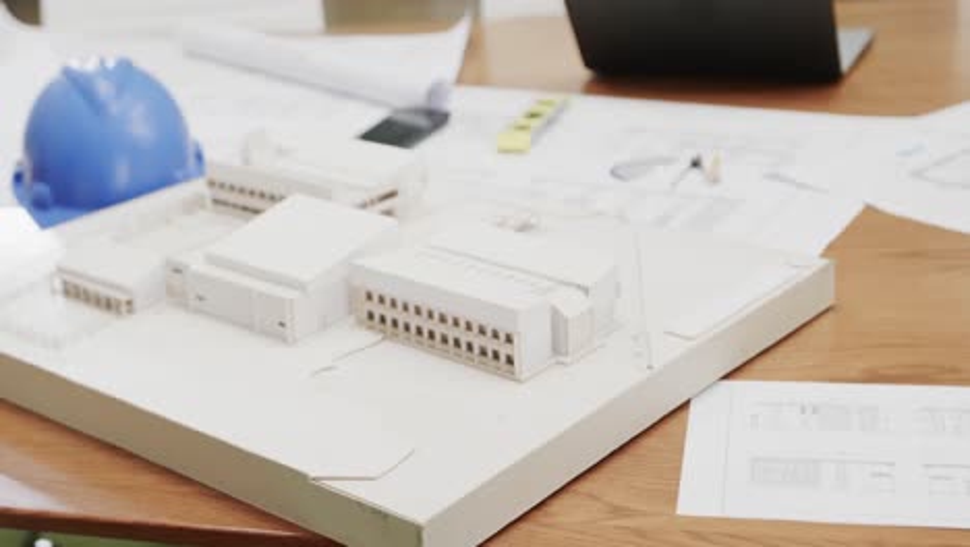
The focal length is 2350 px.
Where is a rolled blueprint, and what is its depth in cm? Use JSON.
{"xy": [311, 67], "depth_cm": 373.2}
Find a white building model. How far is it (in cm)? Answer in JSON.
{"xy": [490, 299], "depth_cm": 250.5}
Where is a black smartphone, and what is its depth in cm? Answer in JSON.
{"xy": [407, 127], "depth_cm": 342.6}
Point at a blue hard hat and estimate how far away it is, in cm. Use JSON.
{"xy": [102, 141], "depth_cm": 316.8}
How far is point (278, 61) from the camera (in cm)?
378.9
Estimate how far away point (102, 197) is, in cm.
317.5
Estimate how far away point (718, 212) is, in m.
3.046
